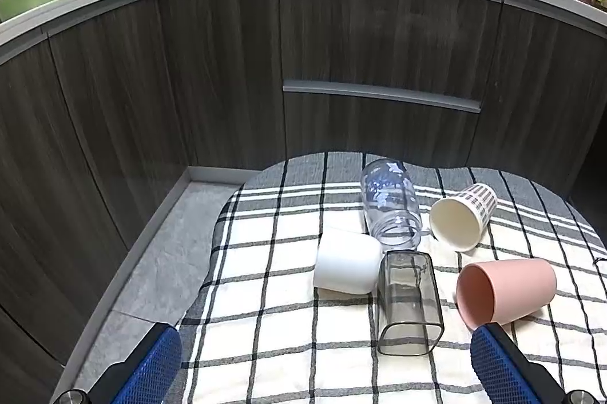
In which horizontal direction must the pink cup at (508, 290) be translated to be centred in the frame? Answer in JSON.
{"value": "left"}
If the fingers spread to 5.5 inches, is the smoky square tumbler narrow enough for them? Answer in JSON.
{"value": true}
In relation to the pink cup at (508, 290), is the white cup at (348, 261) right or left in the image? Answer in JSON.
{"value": "left"}
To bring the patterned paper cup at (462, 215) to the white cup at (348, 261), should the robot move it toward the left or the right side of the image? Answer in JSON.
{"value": "left"}
